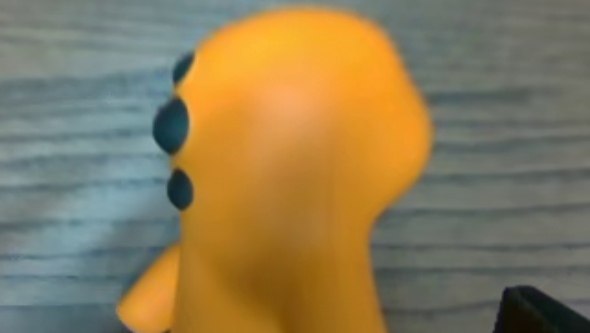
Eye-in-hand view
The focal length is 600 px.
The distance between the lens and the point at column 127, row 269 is 18.7cm.
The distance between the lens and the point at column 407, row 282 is 19.7cm.
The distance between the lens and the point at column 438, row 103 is 20.0cm.
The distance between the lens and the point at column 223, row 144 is 13.3cm.
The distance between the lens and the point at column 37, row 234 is 18.3cm.
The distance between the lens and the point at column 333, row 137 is 13.3cm.
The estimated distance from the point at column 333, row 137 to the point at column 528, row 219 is 9.8cm.
